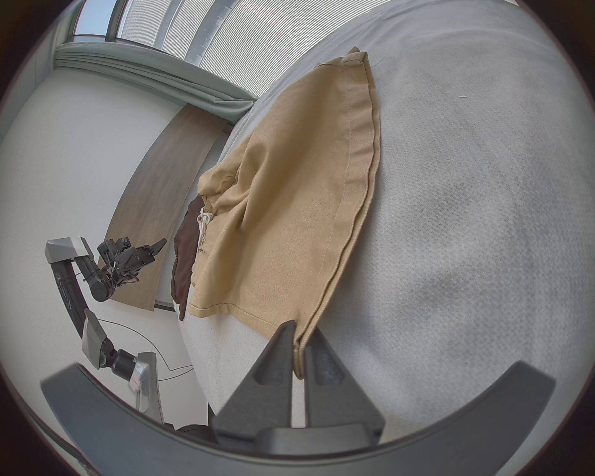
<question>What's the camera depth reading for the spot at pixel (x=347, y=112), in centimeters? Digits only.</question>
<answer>10.1</answer>
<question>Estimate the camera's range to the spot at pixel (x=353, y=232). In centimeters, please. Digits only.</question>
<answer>8.0</answer>
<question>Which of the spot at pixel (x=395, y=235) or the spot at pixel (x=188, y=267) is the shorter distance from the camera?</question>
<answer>spot at pixel (x=395, y=235)</answer>
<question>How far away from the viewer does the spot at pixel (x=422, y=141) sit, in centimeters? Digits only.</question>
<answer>6.3</answer>
